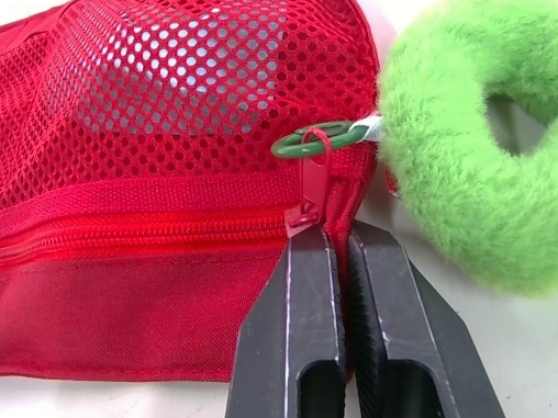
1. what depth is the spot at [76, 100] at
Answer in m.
About 0.133 m.
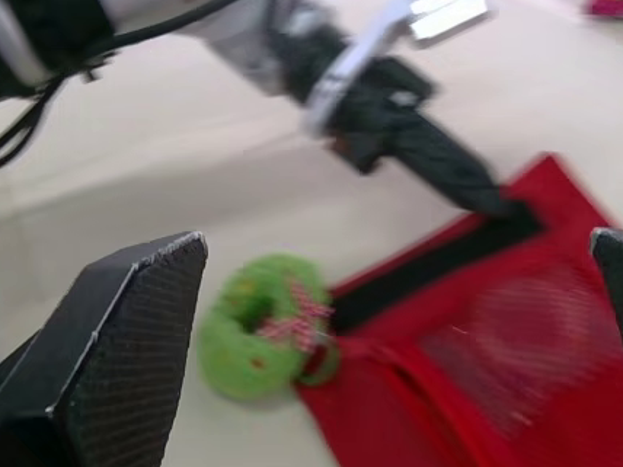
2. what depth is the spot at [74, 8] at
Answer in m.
About 0.284 m.
